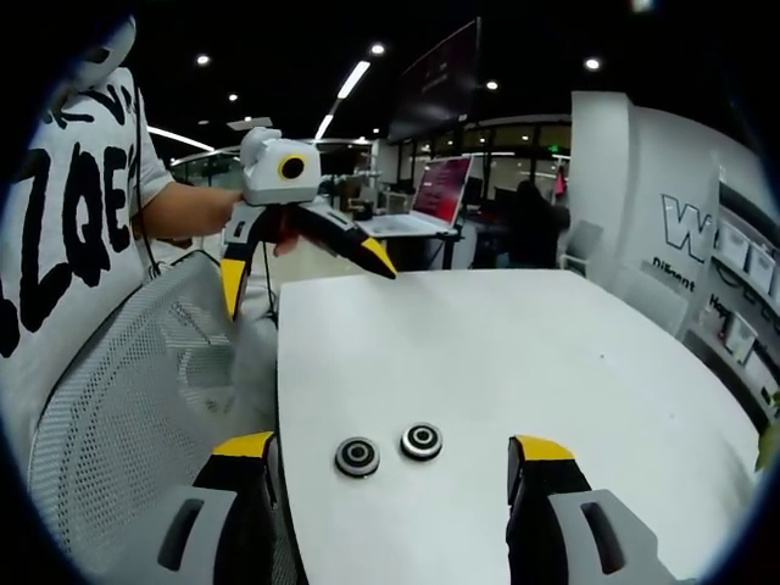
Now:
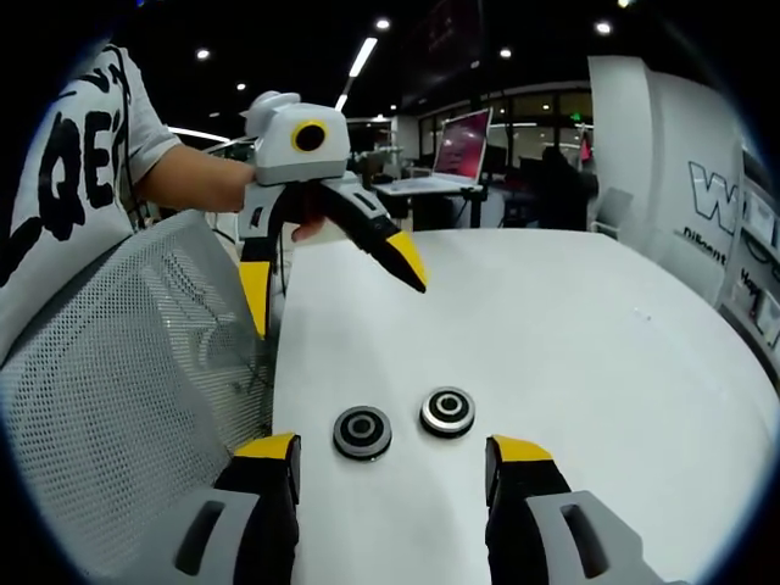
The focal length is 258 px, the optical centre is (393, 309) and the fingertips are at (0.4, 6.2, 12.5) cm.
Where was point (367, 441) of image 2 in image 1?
[362, 463]
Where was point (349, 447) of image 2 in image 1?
[347, 467]
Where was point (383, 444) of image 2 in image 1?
[374, 465]
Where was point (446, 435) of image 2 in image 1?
[421, 459]
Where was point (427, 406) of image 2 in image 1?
[406, 437]
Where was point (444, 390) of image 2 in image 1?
[418, 425]
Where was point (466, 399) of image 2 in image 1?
[435, 431]
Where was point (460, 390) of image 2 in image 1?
[430, 425]
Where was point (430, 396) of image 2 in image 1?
[408, 429]
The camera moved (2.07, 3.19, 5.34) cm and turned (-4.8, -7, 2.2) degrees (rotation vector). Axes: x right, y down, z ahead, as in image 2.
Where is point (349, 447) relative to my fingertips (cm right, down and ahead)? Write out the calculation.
Match in image 1: (347, 467)
Lens distortion: large, but it has little effect on this depth
Corrected for the turn = (347, 467) rotated by (4.8, 7, -2.2) degrees = (386, 438)
Parallax in x = 386 - 349 = 37 px
Pixels from centre = 386 - 393 = -7 px
Depth = (focal length * move right - pixels from centre * move ahead) / parallax = (258 * 2.07 - (-7) * 5.34) / 37 = (534.06 - (-37.38)) / 37 = 571.44 / 37 = 15.4 cm
Right of the camera ~ -3.0 cm
Down from the camera ~ 9.3 cm
From the fingertips = (right, down, depth) - fingertips = (-3.0, 9.3, 15.4) - (0.4, 6.2, 12.5) = (-3.4, 3.1, 2.9) cm
Would the fingertips close on that exact spot? no
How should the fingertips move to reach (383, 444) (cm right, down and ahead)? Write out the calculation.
Match in image 1: (374, 465)
Lens distortion: large, but it has little effect on this depth
Corrected for the turn = (374, 465) rotated by (4.8, 7, -2.2) degrees = (411, 437)
Parallax in x = 411 - 383 = 28 px
Pixels from centre = 411 - 393 = 18 px
Depth = (focal length * move right - pixels from centre * move ahead) / parallax = (258 * 2.07 - 18 * 5.34) / 28 = (534.06 - 96.12) / 28 = 437.94 / 28 = 15.6 cm
Right of the camera ~ -0.7 cm
Down from the camera ~ 9.0 cm
From the fingertips = (right, down, depth) - fingertips = (-0.7, 9.0, 15.6) - (0.4, 6.2, 12.5) = (-1.1, 2.8, 3.1) cm
Would the fingertips close on that exact spot? no
